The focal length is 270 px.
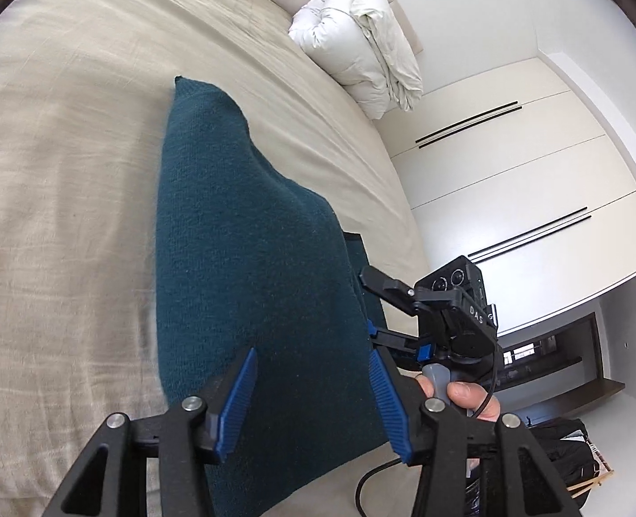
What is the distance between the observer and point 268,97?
36.7 cm

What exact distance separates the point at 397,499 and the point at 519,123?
2275 mm

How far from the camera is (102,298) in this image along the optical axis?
101 millimetres

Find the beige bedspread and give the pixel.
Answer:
[53,160]

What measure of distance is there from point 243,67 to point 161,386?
0.433m

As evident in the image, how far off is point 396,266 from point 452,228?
132.3 centimetres

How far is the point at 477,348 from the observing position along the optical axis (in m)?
0.205

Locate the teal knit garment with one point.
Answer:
(245, 258)

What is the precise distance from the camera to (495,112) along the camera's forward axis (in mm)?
1560

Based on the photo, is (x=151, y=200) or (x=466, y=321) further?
(x=466, y=321)

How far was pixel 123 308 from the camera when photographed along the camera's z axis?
0.361 feet

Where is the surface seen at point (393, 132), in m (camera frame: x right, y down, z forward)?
(0.623, -1.038, 2.024)

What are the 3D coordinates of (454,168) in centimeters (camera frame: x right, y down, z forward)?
(97.1, -65.6, 170.1)

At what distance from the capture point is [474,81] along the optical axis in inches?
66.18

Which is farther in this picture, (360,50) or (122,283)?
(360,50)

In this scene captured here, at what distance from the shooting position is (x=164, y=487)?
0.132ft

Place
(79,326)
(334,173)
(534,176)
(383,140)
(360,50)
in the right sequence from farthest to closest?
1. (383,140)
2. (534,176)
3. (360,50)
4. (334,173)
5. (79,326)

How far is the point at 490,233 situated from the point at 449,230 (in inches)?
11.15

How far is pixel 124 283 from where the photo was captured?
0.115 metres
